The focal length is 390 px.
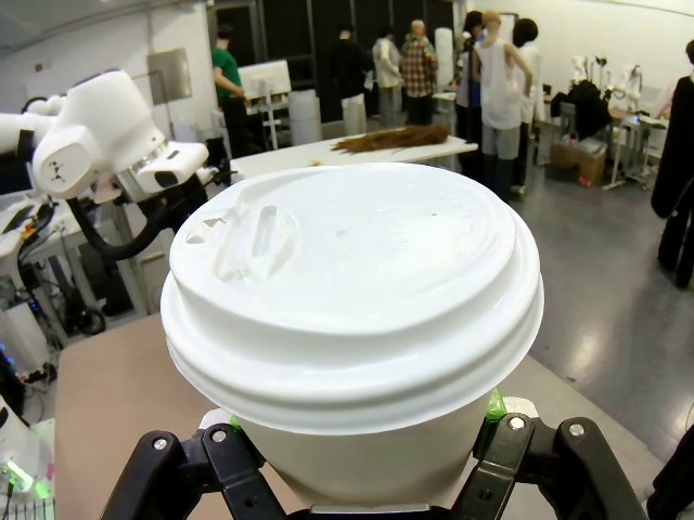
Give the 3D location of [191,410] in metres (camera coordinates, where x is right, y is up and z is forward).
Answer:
(-0.269, -0.243, 0.615)

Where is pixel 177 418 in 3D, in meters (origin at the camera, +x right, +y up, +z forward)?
(-0.289, -0.255, 0.597)

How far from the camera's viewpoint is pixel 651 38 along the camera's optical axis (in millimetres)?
2995

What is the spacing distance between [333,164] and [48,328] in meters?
1.871

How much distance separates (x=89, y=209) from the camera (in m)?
1.961

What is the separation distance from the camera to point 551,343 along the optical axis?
184.8cm

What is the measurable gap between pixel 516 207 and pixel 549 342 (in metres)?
1.806

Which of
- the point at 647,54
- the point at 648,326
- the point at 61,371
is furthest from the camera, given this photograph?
the point at 647,54

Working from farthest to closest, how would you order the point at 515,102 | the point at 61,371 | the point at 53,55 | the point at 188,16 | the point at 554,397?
the point at 188,16 > the point at 53,55 > the point at 515,102 > the point at 554,397 > the point at 61,371

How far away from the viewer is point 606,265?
7.858 feet

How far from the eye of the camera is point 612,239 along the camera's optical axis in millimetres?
2686

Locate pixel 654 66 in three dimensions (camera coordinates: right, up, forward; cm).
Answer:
(357.2, 236.0, 311.3)

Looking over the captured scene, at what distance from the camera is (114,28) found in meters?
4.155

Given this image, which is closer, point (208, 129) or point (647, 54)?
point (647, 54)

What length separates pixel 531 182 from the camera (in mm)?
3855

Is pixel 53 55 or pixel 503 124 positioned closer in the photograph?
pixel 503 124

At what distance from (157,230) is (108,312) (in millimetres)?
2037

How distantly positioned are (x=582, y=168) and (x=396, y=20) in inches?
145.45

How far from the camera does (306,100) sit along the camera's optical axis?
14.537 ft

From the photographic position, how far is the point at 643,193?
3507 mm

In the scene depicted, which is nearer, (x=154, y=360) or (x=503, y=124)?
(x=154, y=360)

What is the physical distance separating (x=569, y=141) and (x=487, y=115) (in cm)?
191.7

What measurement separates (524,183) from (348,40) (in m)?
2.413
